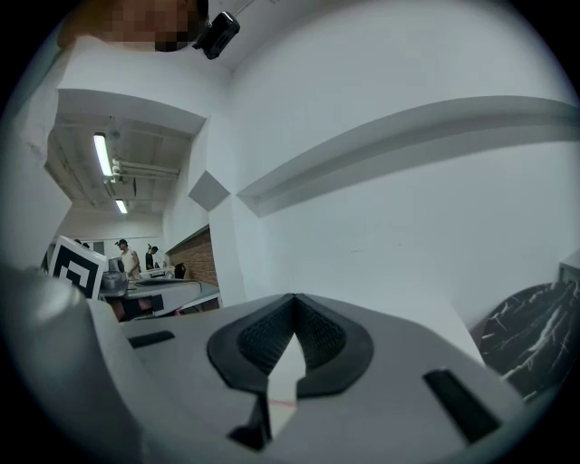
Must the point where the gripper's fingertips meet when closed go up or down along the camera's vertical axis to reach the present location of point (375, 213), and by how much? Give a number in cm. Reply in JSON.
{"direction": "up", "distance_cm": 11.1}

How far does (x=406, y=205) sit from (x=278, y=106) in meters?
0.719

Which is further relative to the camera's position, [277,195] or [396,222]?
[277,195]

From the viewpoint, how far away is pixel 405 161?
0.402 m

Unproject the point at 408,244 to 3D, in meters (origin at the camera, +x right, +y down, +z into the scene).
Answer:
(0.424, 0.059, 0.418)

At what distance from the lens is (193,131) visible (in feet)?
2.545

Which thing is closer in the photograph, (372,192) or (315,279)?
(372,192)

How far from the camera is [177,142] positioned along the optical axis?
1533 millimetres

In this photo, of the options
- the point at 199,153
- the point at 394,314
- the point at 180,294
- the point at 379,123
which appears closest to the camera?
the point at 180,294

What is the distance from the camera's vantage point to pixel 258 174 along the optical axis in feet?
2.041

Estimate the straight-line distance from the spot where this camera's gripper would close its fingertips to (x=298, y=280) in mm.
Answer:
639

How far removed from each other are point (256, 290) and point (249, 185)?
59.5 centimetres

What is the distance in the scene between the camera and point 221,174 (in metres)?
0.703

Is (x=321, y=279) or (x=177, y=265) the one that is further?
(x=177, y=265)

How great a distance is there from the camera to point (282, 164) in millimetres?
540

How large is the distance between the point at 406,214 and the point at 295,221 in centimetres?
49.0

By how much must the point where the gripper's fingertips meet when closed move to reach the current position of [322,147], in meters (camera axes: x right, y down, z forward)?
(0.113, -0.357, 0.357)

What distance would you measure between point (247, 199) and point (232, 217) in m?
0.164

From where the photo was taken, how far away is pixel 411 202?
40.5 cm

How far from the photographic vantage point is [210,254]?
1366mm

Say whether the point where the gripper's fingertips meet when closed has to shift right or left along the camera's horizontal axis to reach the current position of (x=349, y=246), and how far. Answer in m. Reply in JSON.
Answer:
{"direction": "right", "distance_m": 0.241}

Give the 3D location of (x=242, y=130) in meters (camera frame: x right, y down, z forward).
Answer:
(-0.313, -0.599, 0.700)

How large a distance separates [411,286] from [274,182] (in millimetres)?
788

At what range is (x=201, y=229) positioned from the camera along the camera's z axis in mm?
1226

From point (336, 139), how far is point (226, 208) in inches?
26.98

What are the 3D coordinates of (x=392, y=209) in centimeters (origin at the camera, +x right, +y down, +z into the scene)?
(37.3, -6.9, 44.7)

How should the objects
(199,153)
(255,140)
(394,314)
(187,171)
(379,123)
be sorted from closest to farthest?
(379,123) < (394,314) < (255,140) < (199,153) < (187,171)
